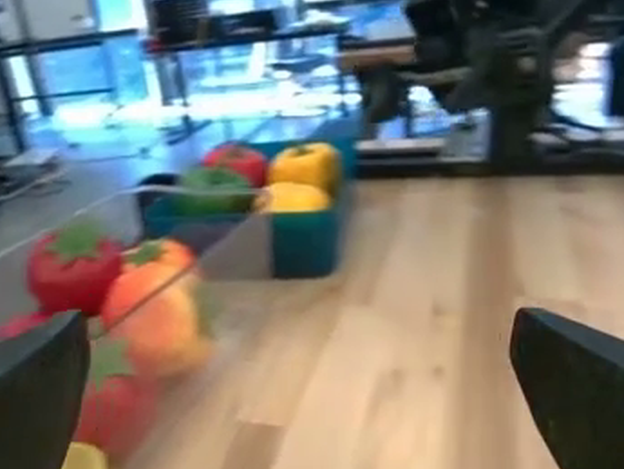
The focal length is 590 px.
Could you work out the distance between pixel x=491, y=214 and pixel x=104, y=131, in mm? Roughly is fine. Answer: 4757 millimetres
Give the 3D distance separating pixel x=610, y=368 and pixel x=75, y=176. (in mm) Roughly is fine. Answer: 4452 millimetres
How far apart, point to point, are pixel x=503, y=194 and pixel x=465, y=404, in mm? Roughly is fine. Answer: 364 millimetres
Pixel x=465, y=404 is how far from the camera, in mm? Roughly is fine. Answer: 363 millimetres
depth from camera for pixel x=104, y=131
(in mm) Roughly is fine. Answer: 4870 millimetres
